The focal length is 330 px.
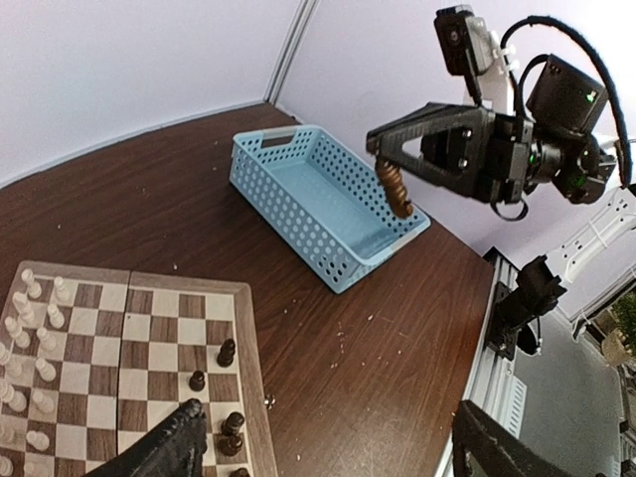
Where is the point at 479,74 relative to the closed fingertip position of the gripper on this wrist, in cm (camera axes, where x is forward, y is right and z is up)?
(11.3, 11.1, 18.1)

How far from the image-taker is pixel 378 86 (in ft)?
2.367

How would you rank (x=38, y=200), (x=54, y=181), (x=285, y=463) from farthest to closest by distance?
(x=54, y=181)
(x=38, y=200)
(x=285, y=463)

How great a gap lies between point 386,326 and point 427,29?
61.7 centimetres

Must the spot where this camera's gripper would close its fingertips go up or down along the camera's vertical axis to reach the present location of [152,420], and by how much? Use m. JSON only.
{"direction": "down", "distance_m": 0.101}

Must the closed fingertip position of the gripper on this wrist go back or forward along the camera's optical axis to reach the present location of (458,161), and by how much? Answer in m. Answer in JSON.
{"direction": "forward", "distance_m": 0.129}

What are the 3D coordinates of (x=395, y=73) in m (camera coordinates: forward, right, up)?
(0.685, 0.155, 0.401)

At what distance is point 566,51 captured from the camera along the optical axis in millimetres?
467

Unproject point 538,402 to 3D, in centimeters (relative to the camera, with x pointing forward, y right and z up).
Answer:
(46.9, 37.3, -27.4)

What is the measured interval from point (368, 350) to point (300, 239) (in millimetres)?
177

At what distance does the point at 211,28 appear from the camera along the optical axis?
1.756 ft

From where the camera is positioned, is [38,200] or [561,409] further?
[561,409]

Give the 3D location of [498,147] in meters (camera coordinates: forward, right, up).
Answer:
(0.210, 0.122, 0.072)

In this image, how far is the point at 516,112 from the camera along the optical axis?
210mm

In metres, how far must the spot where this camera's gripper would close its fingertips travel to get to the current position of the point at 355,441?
0.290

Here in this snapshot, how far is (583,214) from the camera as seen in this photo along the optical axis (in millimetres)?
601

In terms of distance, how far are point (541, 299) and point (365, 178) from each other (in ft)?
1.247

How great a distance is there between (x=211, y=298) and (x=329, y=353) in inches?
6.19

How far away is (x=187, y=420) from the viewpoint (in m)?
0.079

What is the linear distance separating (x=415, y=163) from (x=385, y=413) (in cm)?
30.0

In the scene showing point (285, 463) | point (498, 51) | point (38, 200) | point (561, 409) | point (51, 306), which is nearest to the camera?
point (498, 51)

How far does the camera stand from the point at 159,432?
0.069 metres

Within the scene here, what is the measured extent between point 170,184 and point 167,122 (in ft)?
0.747

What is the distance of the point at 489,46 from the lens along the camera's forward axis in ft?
0.637

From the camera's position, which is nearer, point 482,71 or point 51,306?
point 482,71

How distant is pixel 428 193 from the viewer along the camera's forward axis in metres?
0.790

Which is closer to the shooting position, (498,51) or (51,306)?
(498,51)
